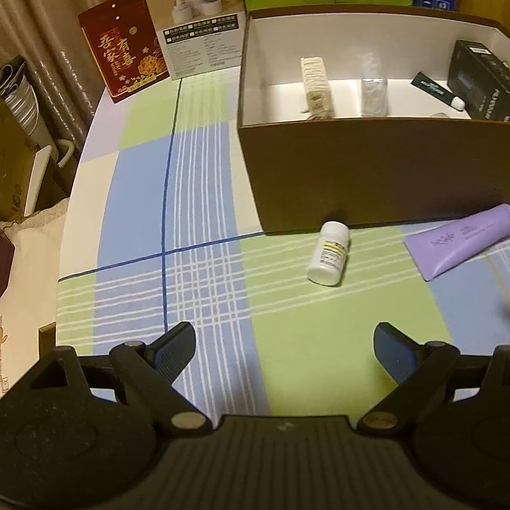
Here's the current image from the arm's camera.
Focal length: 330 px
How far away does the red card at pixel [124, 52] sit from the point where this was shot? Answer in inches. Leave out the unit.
14.7
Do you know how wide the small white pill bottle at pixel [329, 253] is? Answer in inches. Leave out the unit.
1.1
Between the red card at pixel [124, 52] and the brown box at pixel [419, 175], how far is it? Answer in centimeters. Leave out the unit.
43.3
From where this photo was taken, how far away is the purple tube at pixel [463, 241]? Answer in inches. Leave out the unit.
10.0
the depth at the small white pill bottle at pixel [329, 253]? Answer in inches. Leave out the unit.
9.8
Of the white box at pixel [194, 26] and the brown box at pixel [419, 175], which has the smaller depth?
brown box
